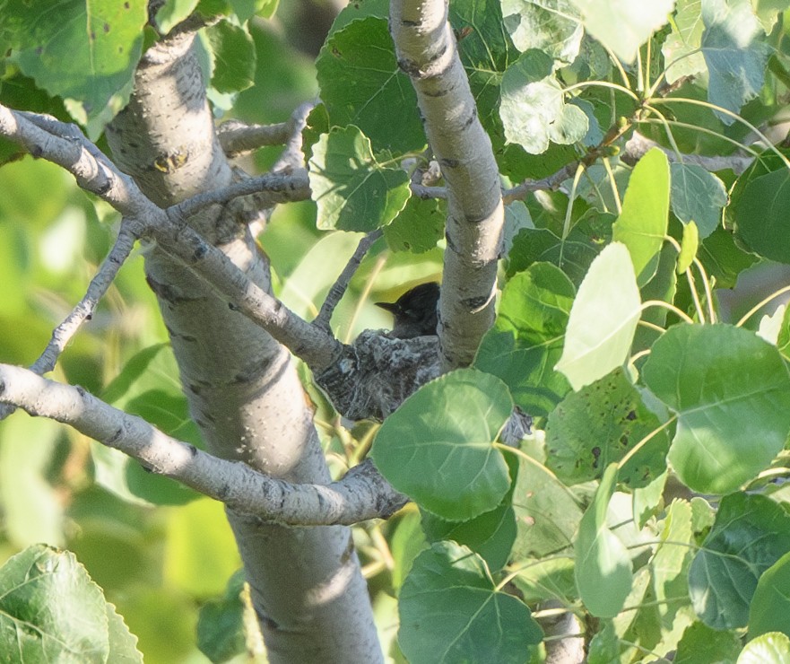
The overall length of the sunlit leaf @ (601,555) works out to 69 millimeters.
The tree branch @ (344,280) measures 7 millimeters across.
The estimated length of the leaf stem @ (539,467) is 53 millimeters.
